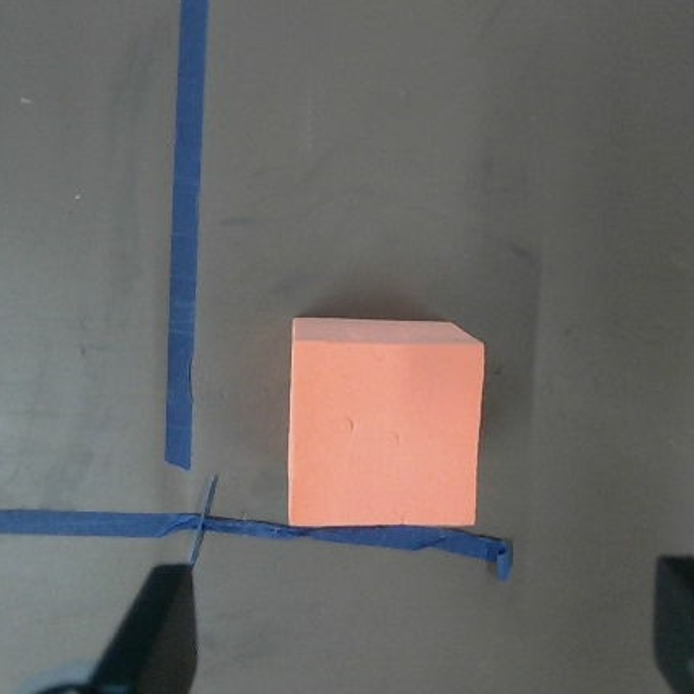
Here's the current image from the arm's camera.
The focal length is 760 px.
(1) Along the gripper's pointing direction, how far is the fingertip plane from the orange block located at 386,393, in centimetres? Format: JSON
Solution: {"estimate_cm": 8.0}
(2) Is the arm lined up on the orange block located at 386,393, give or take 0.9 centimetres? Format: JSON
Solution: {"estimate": false}
